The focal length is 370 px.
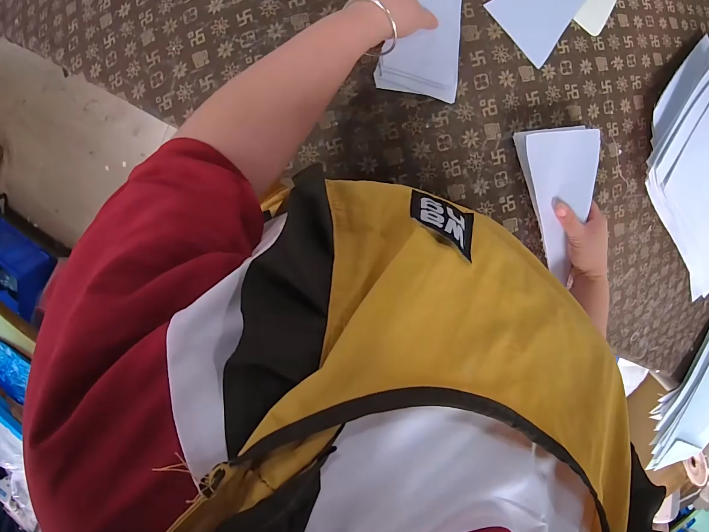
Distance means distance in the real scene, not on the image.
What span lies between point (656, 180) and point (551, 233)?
0.205 meters

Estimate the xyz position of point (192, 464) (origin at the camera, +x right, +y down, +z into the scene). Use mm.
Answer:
(-56, 68, 103)

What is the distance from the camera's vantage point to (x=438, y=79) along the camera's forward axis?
1.254 ft

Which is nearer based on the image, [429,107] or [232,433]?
[232,433]

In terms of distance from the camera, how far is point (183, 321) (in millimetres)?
127

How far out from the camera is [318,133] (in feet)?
1.405

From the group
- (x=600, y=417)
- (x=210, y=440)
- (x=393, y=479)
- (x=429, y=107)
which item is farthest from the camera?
(x=429, y=107)

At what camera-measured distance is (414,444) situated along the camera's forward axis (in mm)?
146

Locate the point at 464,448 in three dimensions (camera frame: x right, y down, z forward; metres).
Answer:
(0.050, 0.089, 0.156)

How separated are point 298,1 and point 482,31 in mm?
232

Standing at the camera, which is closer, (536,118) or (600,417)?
(600,417)

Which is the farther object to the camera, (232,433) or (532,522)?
(532,522)

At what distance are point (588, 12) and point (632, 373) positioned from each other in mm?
1719

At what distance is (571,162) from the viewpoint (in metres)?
0.386

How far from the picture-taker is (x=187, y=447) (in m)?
0.106

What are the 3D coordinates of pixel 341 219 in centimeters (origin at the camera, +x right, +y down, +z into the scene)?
(-0.7, -2.5, 19.7)

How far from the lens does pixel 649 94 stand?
386mm

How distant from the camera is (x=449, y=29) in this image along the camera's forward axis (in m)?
0.362

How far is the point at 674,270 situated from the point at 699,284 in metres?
0.102

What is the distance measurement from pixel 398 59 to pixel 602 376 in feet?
1.187

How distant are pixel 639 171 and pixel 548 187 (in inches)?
8.38

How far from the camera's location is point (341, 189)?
0.218 metres

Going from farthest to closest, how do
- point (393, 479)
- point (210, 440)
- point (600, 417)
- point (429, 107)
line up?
1. point (429, 107)
2. point (600, 417)
3. point (393, 479)
4. point (210, 440)
